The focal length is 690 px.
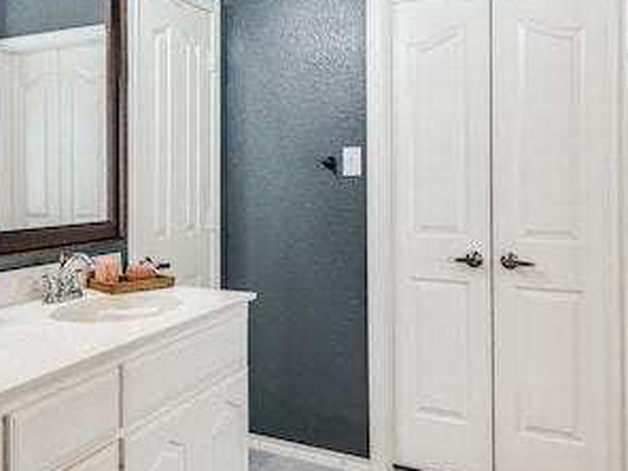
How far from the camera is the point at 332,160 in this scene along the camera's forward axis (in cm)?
300

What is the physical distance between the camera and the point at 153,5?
2515 mm

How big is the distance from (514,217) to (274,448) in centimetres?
143

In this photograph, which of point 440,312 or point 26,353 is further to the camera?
point 440,312

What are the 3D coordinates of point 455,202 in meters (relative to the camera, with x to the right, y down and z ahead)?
(0.55, -0.14, 2.95)

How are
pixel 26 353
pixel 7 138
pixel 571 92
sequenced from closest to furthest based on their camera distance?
1. pixel 26 353
2. pixel 7 138
3. pixel 571 92

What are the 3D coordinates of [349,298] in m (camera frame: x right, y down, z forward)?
(0.13, 0.26, 3.05)

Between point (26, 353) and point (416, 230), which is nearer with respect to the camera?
point (26, 353)

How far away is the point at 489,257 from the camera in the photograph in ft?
9.63

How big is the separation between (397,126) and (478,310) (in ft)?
2.63

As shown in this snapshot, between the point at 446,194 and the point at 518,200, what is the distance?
0.26 meters

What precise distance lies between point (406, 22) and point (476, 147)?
0.59 meters

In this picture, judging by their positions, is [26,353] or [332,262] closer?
[26,353]

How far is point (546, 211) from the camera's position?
285cm

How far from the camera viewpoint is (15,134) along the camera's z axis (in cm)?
188

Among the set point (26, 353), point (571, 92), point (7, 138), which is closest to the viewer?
point (26, 353)

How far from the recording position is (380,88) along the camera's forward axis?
2.92 metres

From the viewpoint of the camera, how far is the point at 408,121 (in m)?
2.96

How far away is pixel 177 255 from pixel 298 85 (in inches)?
36.4

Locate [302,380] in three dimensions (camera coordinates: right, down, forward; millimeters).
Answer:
(-68, 626, 3139)

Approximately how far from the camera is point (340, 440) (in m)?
3.10

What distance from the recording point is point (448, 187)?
2.95m

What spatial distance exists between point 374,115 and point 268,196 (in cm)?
59
